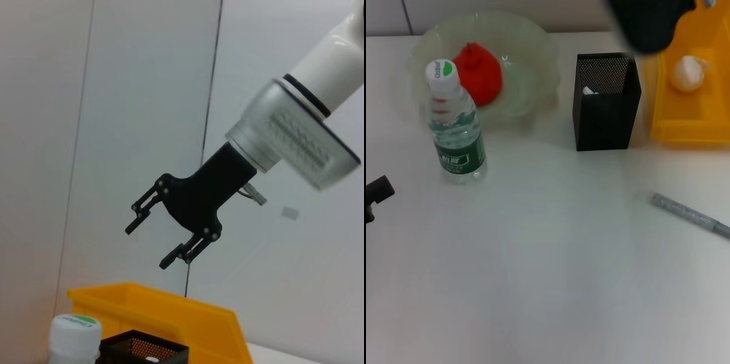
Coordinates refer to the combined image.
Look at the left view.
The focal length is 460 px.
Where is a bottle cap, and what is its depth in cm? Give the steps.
Position in the image: (75, 331)
Opposite edges: (50, 334), (101, 338)
Size in pixels = sqrt((101 - 50)**2 + (338 - 334)**2) = 51 px
Real size ~ 3.0 cm
Distance = focal length * real size / size in pixels = 460 * 3.0 / 51 = 27.1 cm
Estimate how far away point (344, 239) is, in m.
0.866
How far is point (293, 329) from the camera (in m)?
0.895
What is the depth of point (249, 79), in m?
0.989
